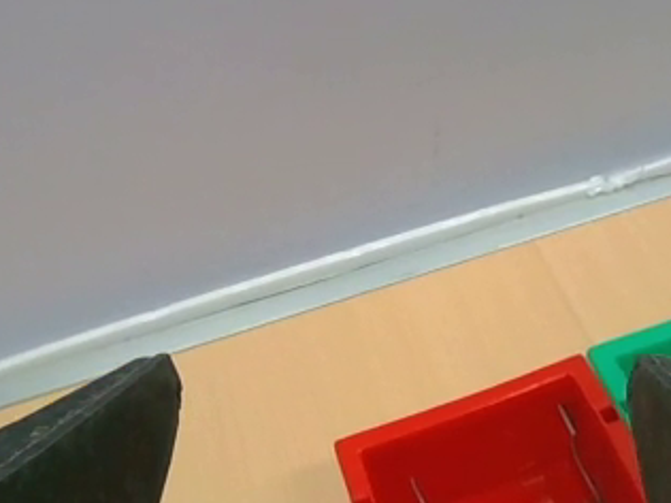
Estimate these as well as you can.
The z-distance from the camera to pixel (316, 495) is 17.0 inches.
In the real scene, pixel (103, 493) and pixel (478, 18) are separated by 15.3 inches, point to point.
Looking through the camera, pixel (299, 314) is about 20.7 inches away.
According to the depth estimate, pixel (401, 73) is 18.5 inches from the camera.
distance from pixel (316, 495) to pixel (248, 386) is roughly 3.3 inches
